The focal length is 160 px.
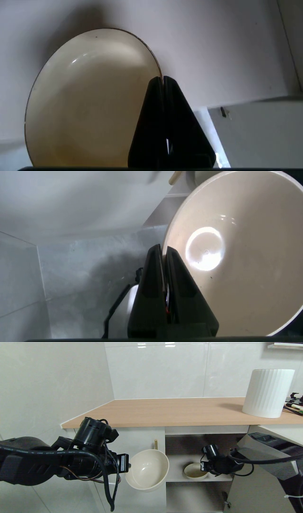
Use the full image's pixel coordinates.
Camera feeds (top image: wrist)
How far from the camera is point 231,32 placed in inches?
7.27

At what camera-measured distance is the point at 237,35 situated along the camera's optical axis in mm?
184

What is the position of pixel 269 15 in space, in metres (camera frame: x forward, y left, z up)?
(0.180, -0.139, 0.082)

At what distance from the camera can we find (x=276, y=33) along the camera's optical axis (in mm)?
181

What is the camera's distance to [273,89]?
0.188 metres

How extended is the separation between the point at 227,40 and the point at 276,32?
5.6 cm

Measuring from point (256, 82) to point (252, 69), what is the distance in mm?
17

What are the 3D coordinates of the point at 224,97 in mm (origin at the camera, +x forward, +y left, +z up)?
(191, -90, -15)

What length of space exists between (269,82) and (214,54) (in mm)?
75

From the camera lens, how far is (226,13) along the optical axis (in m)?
0.184

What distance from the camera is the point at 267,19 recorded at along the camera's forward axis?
18.1 centimetres

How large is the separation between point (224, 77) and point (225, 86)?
1.2 centimetres

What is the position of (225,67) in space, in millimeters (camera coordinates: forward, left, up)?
(188, -91, 22)

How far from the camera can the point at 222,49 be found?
18.7 cm

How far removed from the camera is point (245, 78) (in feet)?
0.615

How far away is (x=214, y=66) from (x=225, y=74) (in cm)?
1.6

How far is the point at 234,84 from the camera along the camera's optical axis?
18.9cm
